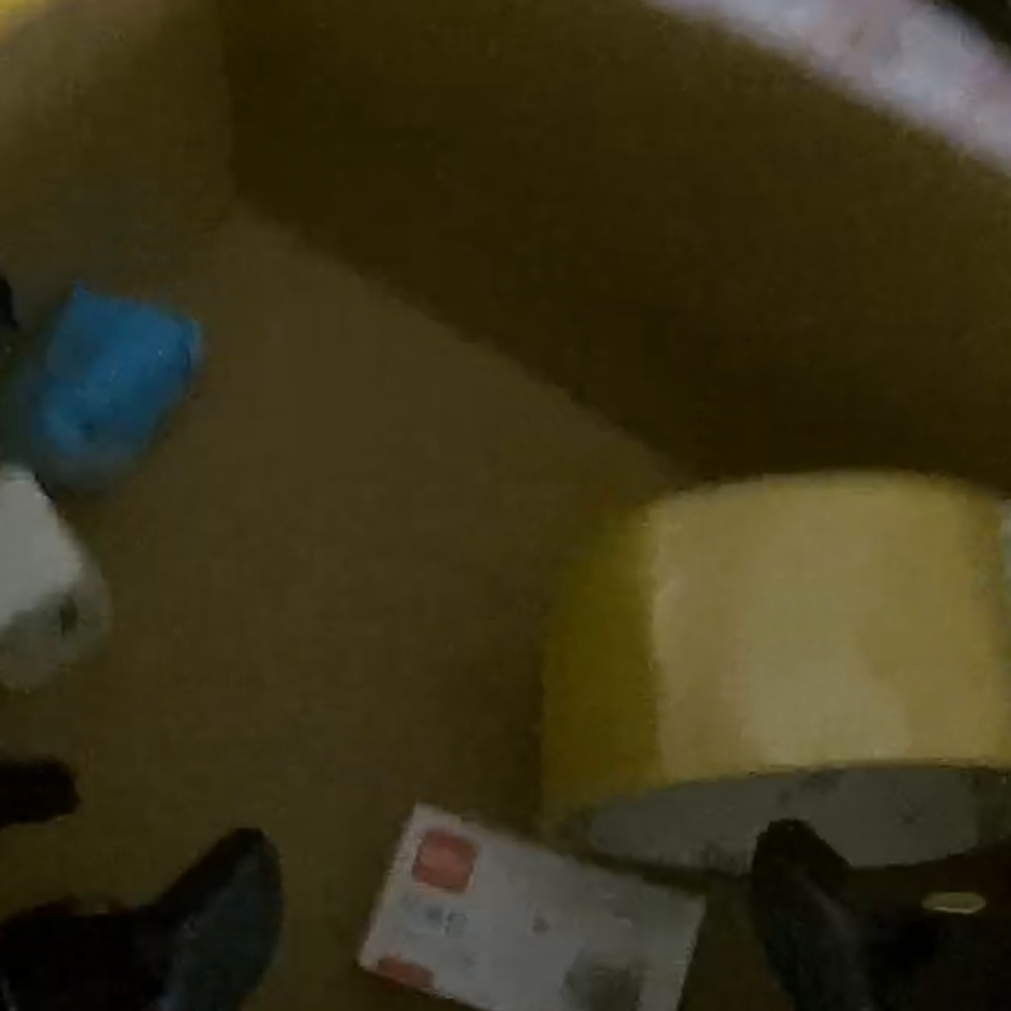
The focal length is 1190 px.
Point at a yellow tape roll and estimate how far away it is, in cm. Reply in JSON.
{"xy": [811, 652], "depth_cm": 15.3}
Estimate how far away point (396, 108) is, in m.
0.213
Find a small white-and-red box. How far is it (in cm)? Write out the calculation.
Position in the image: (533, 930)
Edges: (384, 885), (683, 987)
Apparent size = sqrt((683 - 384)^2 + (987 - 885)^2) = 316 px
True size: about 5.3 cm
Depth = focal length * true size / apparent size = 1190 * 5.3 / 316 = 20.0 cm
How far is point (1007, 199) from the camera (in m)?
0.155
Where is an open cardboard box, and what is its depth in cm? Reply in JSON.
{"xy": [676, 167], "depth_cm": 18.6}
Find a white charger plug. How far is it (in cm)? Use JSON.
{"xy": [16, 573], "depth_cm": 19.7}
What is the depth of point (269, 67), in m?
0.225
